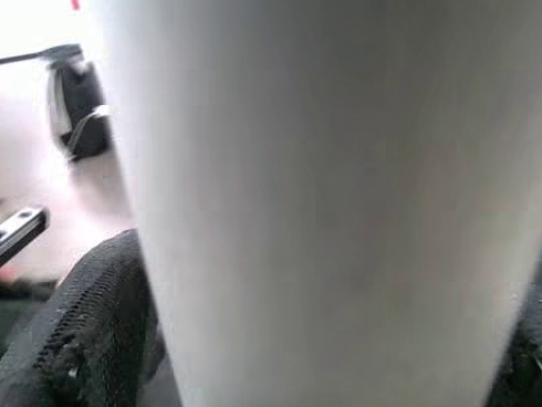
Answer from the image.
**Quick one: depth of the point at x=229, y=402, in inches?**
2.5

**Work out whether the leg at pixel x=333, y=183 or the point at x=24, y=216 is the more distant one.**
point at x=24, y=216

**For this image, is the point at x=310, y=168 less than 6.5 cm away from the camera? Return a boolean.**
true

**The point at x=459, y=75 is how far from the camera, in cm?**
4.3

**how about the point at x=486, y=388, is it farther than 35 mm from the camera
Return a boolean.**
true

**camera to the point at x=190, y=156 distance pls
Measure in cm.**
5.0

